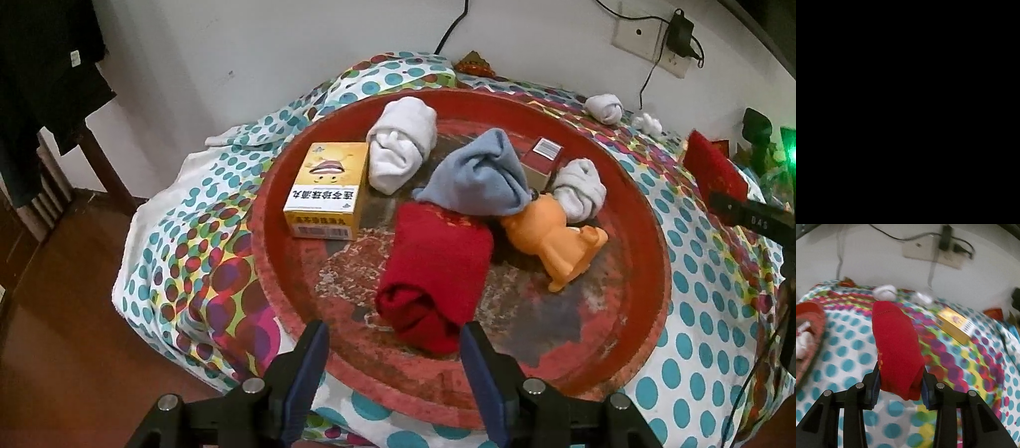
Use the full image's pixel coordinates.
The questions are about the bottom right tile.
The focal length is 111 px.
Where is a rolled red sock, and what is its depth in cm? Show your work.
Position in the image: (896, 344)
Edge pixels: (877, 353), (920, 347)
Size in pixels = √((920 − 877)² + (353 − 347)²) = 43 px
Physical size ≈ 3.7 cm
Depth = focal length × physical size / size in pixels = 111 × 3.7 / 43 = 9.6 cm
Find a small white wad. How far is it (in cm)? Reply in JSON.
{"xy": [922, 298], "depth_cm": 26.2}
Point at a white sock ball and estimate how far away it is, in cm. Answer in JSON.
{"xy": [885, 292], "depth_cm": 25.8}
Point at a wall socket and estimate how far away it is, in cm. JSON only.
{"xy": [932, 252], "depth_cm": 22.5}
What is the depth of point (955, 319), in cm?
21.2
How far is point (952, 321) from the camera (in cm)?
20.7
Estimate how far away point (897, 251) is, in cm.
25.3
